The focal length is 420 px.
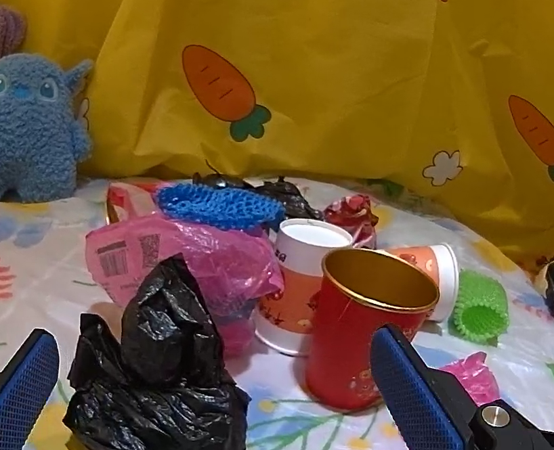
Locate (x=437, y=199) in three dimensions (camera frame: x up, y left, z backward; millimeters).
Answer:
(41, -265, -640)

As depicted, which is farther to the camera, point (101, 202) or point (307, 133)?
point (307, 133)

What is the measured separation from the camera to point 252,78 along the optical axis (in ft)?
1.896

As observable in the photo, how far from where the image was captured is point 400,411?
0.093m

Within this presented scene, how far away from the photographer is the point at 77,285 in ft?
1.004

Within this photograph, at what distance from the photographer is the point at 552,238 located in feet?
2.181

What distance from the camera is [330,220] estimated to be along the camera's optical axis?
1.332 feet

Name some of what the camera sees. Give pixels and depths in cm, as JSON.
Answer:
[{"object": "loose pink bag", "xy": [200, 255], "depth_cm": 19.7}, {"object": "crumpled black bag", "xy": [162, 387], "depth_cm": 16.5}]

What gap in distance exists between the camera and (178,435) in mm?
153

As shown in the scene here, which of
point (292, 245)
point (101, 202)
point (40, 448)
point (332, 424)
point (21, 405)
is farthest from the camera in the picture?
point (101, 202)

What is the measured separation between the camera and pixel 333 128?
0.563 metres

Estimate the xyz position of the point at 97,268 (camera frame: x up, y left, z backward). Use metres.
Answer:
(-0.027, 0.107, -0.231)

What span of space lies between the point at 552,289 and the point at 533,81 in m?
0.336

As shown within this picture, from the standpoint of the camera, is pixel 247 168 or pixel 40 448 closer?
pixel 40 448

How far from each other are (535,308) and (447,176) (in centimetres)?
25.2

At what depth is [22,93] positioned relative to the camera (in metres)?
0.412

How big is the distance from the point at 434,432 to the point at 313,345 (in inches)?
6.64

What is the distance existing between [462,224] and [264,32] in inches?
16.45
